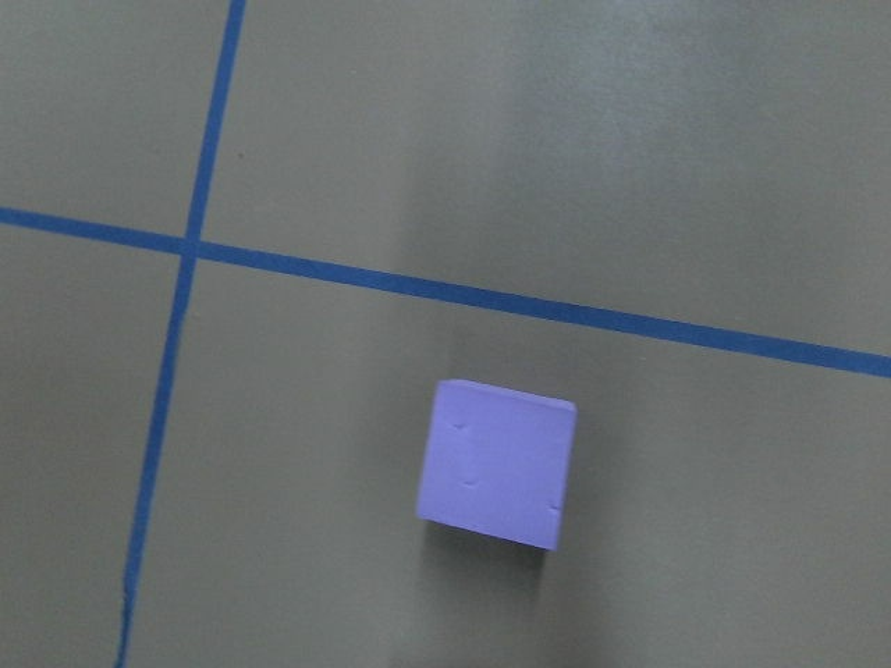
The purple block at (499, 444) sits 276 mm from the camera.
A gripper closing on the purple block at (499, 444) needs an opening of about 61 mm.
